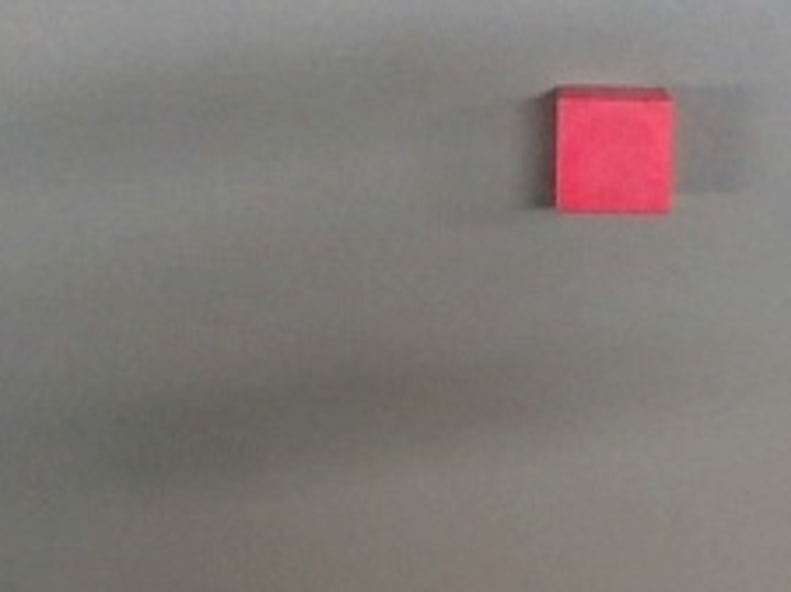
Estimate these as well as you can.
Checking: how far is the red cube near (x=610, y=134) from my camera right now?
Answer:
413 millimetres
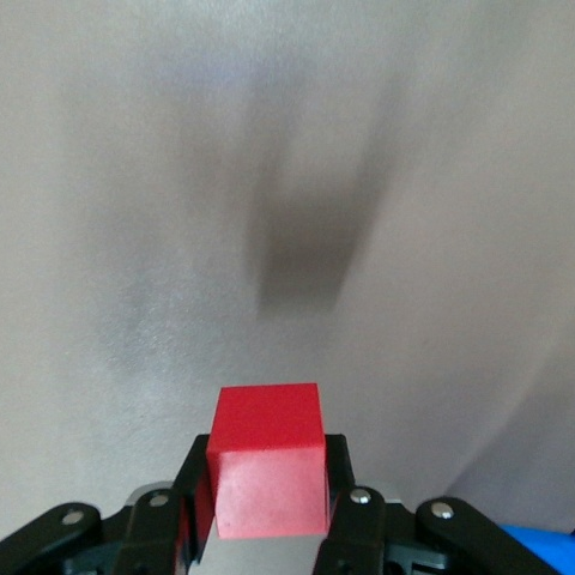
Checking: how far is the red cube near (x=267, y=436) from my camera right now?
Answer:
140 millimetres
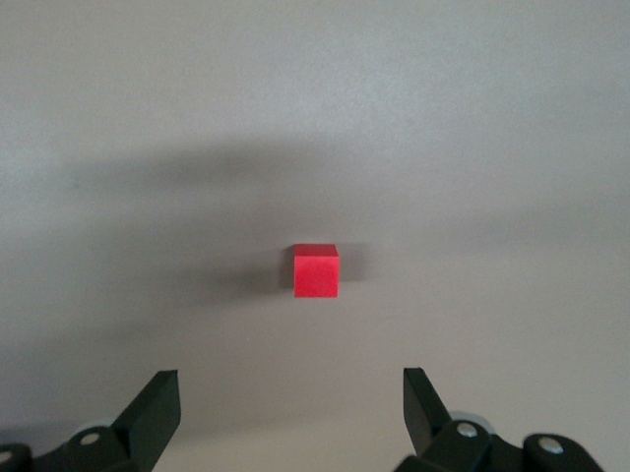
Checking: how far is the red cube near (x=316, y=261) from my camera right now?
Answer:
298 millimetres
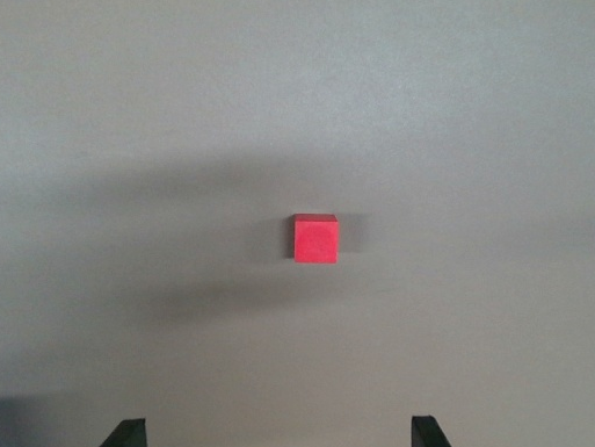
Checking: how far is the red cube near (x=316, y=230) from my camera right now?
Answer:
367 millimetres
